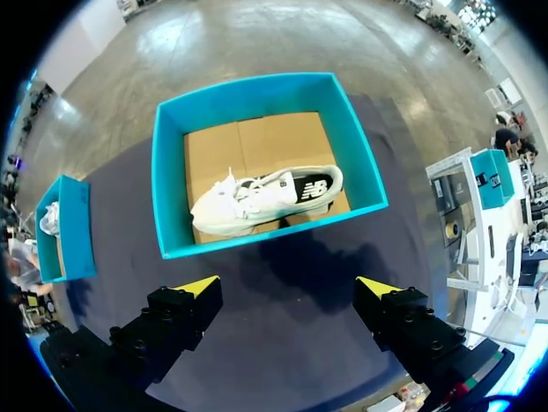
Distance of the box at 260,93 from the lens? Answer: around 345 millimeters
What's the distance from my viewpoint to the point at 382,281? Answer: around 377 millimeters
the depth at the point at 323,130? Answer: around 433 millimeters
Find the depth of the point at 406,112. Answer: around 1424 millimeters
